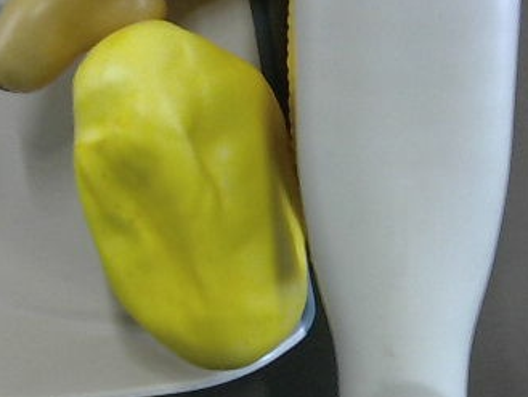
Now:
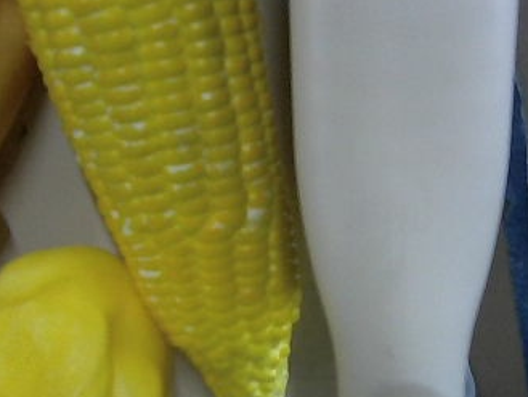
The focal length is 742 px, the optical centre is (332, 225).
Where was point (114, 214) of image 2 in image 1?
moved
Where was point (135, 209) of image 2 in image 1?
moved
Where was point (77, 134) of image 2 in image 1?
moved
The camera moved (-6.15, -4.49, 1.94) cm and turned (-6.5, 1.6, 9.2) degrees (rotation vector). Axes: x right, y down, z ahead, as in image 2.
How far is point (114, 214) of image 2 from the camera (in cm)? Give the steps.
Match in image 1: it moved, so can't triangulate
Estimated depth ≈ 16.7 cm
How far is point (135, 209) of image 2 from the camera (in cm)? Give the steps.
Match in image 1: it moved, so can't triangulate
Estimated depth ≈ 16.4 cm
